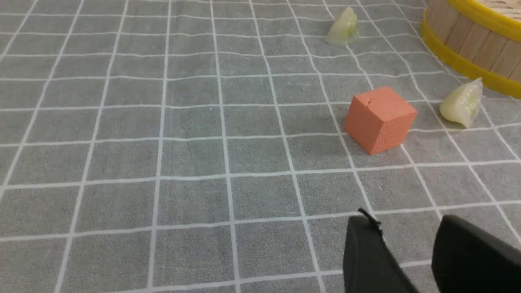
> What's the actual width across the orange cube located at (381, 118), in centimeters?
About 5.3 cm across.
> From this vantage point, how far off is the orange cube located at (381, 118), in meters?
It's about 0.272 m away.
